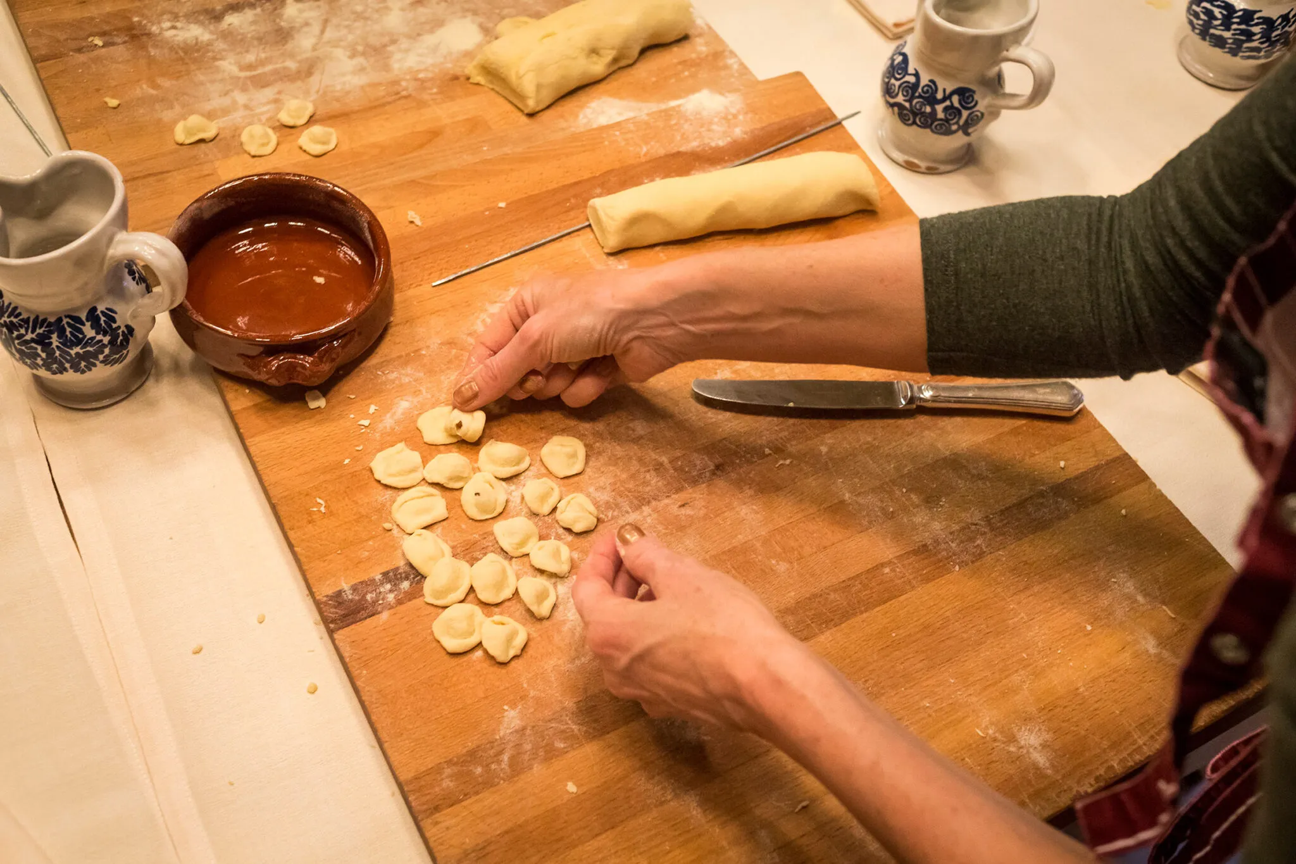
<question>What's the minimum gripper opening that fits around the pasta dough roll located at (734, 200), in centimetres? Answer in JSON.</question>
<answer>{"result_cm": 3.8}</answer>
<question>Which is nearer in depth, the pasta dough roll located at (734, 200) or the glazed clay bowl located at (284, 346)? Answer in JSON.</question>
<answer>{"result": "glazed clay bowl"}</answer>
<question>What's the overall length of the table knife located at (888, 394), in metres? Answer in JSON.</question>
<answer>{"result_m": 0.229}</answer>
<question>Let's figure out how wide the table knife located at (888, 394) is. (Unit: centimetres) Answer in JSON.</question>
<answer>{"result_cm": 1.6}</answer>
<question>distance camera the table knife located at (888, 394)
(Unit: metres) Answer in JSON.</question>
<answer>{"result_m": 0.789}</answer>
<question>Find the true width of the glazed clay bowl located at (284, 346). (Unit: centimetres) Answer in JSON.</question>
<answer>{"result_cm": 12.6}</answer>
